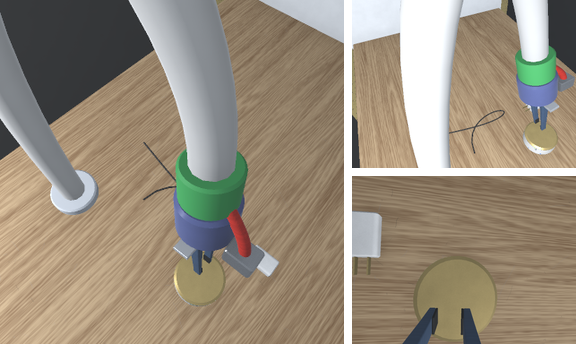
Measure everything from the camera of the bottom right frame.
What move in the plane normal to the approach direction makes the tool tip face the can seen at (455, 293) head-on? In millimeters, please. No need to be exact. right by 2, up by 4
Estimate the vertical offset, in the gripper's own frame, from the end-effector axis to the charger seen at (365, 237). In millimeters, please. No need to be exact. up by 59
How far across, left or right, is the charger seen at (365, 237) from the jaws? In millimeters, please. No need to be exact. left by 90
